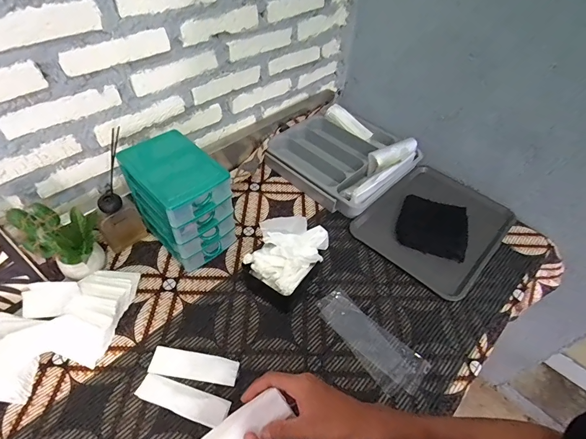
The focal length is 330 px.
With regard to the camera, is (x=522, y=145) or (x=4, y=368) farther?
(x=522, y=145)

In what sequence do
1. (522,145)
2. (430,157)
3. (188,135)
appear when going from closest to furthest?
(188,135) < (522,145) < (430,157)

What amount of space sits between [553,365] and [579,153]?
3.412 feet

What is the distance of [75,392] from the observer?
0.55 meters

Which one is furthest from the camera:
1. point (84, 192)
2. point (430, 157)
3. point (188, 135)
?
point (430, 157)

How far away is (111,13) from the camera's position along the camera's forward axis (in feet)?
1.79

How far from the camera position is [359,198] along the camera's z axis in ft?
2.62

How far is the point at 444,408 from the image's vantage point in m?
0.56

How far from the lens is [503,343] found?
4.010 ft

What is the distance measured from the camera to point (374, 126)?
1.04 m

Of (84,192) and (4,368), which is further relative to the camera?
(84,192)

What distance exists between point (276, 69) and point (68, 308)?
2.371ft

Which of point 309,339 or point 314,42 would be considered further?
point 314,42

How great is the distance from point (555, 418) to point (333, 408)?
1483mm

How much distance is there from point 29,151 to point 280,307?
0.53 metres

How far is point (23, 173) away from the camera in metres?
0.58

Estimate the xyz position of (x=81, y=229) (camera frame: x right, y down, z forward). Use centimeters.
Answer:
(-41.7, 1.9, 65.2)

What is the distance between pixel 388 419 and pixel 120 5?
2.383ft

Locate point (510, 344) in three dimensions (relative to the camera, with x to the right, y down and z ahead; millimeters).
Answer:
(792, 456, 1205)

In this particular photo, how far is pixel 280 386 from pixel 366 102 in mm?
1117

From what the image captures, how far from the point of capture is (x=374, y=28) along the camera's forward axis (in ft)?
3.62

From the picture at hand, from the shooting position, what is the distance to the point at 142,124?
0.69 meters

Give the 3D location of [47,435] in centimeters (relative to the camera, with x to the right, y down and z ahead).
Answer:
(-37.6, 33.2, 50.8)
